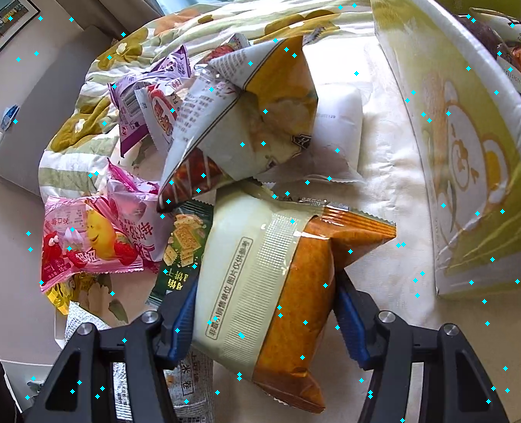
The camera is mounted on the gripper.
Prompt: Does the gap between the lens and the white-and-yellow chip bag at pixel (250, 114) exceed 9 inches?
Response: no

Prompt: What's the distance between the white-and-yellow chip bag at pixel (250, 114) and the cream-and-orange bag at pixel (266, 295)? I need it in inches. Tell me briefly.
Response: Roughly 3 inches.

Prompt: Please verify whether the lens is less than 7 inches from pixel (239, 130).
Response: yes

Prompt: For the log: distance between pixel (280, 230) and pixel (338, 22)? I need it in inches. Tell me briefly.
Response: I'd say 30 inches.

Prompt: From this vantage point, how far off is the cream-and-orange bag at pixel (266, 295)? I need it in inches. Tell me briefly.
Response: Approximately 3 inches.

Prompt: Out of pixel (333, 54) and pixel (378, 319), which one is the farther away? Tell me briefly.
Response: pixel (333, 54)

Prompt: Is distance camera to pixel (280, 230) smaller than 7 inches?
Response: yes

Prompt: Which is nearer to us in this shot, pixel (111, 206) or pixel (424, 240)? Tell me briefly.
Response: It looks like pixel (424, 240) is nearer.

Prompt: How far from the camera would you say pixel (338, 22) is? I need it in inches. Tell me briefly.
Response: 20 inches.

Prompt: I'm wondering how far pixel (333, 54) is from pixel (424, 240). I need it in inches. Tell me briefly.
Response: roughly 10 inches

